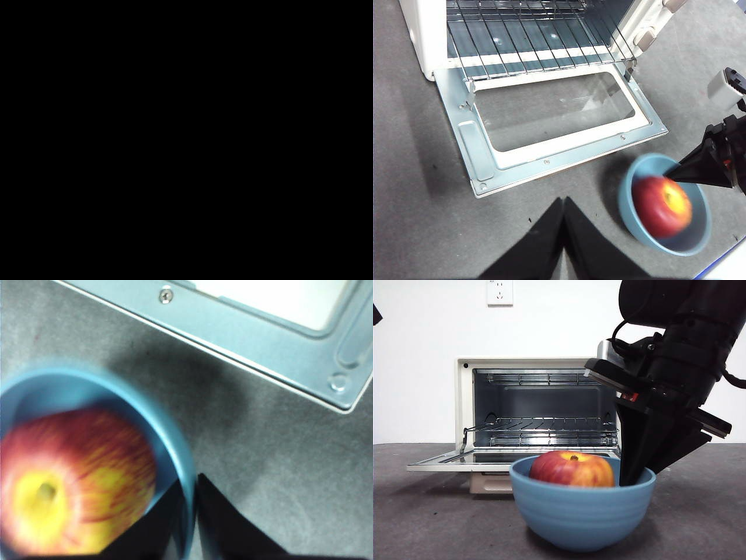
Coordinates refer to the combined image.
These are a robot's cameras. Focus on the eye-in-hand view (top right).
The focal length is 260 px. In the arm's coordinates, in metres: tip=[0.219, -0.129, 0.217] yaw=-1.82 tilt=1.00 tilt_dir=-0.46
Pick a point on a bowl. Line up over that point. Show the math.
Bowl: pixel (634, 220)
Where the gripper would land: (507, 273)
Offset right in the picture ≈ 0.131 m
Offset up in the picture ≈ 0.051 m
Picture right, in the arm's axes = (cos(yaw), sin(yaw)) = (cos(-1.82), sin(-1.82)) = (-0.247, -0.969)
Picture up, in the arm's axes = (-sin(yaw), cos(yaw)) = (0.969, -0.247)
Move = offset right × picture right + offset up × picture up = 0.131 × (-0.247, -0.969) + 0.051 × (0.969, -0.247) = (0.017, -0.140) m
Goal = tip + move = (0.219, -0.129) + (0.017, -0.140) = (0.236, -0.269) m
Distance to move = √(0.017² + (-0.140)²) = 0.141 m
Lined up before moving (within 0.02 m)? 0.141 ≥ 0.02, so no
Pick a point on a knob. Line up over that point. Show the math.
Knob: pixel (646, 39)
Where the gripper would land: (507, 273)
Offset right in the picture ≈ 0.173 m
Offset up in the picture ≈ 0.335 m
Picture right, in the arm's axes = (cos(yaw), sin(yaw)) = (cos(-1.82), sin(-1.82)) = (-0.247, -0.969)
Picture up, in the arm's axes = (-sin(yaw), cos(yaw)) = (0.969, -0.247)
Move = offset right × picture right + offset up × picture up = 0.173 × (-0.247, -0.969) + 0.335 × (0.969, -0.247) = (0.282, -0.250) m
Goal = tip + move = (0.219, -0.129) + (0.282, -0.250) = (0.501, -0.379) m
Distance to move = √(0.282² + (-0.250)²) = 0.377 m
Lined up before moving (within 0.02 m)? 0.377 ≥ 0.02, so no
